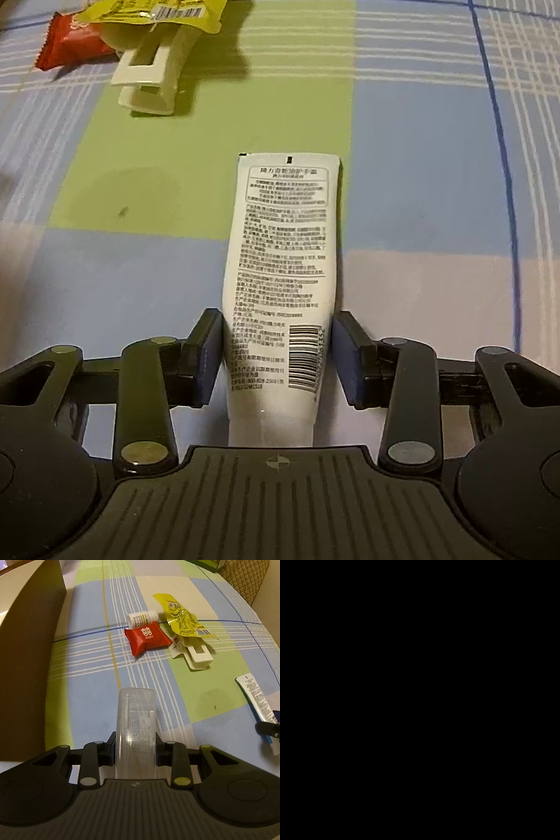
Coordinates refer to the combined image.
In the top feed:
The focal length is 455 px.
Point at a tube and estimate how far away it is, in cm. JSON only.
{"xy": [281, 271], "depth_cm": 15.4}
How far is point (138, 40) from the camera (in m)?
0.23
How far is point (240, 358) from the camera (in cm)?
13.9
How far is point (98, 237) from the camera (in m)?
0.20
